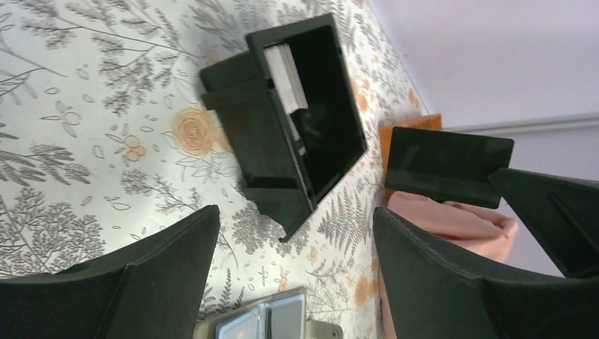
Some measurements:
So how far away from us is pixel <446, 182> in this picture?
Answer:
23.4 centimetres
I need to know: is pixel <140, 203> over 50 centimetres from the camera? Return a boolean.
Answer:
false
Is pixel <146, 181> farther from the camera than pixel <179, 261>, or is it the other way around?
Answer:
pixel <146, 181>
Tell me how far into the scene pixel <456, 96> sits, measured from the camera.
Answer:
76.0 centimetres
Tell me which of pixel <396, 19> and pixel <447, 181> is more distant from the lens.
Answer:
pixel <396, 19>
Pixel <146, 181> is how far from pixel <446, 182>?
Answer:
22.4 centimetres
